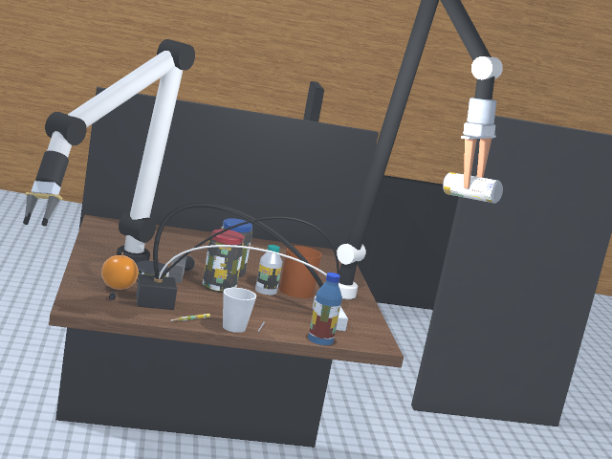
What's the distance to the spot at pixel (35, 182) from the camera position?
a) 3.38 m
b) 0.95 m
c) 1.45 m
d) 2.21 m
d) 2.21 m
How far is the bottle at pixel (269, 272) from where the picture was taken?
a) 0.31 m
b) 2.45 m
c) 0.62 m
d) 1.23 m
b) 2.45 m
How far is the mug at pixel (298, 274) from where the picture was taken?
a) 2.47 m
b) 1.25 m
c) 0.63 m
a) 2.47 m
